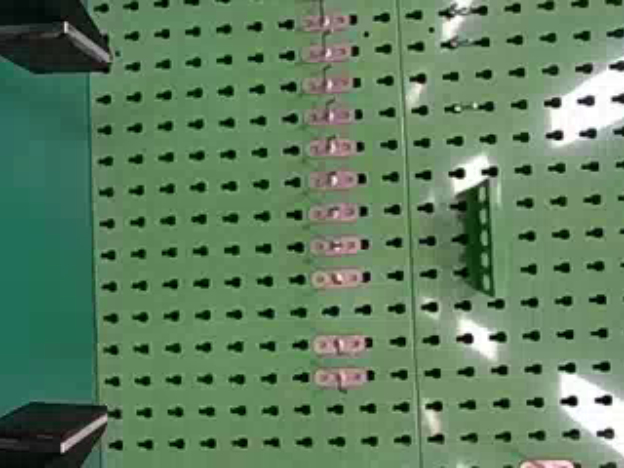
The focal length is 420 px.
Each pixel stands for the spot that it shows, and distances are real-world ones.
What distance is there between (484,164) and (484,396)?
1.151 ft

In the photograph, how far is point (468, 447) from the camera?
0.624 meters

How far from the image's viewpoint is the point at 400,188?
64.2cm

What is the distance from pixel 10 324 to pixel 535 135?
77.9 cm

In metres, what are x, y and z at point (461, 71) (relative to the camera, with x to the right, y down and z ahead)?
(0.228, -0.249, 0.639)

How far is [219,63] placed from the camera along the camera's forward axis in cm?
68.9

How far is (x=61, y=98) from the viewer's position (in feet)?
2.047

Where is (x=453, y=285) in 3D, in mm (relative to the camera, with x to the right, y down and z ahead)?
(214, 78, 632)

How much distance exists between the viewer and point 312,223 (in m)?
0.651

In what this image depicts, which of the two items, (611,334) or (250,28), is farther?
(250,28)

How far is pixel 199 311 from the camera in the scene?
65.9 centimetres

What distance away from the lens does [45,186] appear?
0.596 metres

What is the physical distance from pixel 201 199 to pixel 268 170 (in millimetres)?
114

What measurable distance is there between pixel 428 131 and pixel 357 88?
4.98 inches

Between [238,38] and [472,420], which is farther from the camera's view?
[238,38]

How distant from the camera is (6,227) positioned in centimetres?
53.9

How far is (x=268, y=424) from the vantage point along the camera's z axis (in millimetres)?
648

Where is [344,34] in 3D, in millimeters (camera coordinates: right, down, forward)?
(50, -311, 655)

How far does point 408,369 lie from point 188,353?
34.1 centimetres

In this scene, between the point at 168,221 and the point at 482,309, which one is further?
the point at 168,221

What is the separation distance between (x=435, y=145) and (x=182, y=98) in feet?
1.323
